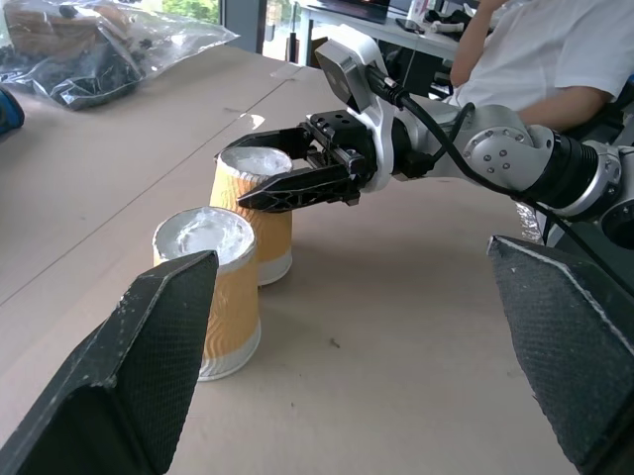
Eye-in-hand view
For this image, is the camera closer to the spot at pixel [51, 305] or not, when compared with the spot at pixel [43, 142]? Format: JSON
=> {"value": true}
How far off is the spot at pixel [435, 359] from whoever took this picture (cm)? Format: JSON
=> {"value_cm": 26.8}
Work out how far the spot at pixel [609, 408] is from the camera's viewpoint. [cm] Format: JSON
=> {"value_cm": 6.1}
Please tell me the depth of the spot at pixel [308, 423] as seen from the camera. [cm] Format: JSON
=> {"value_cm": 22.1}
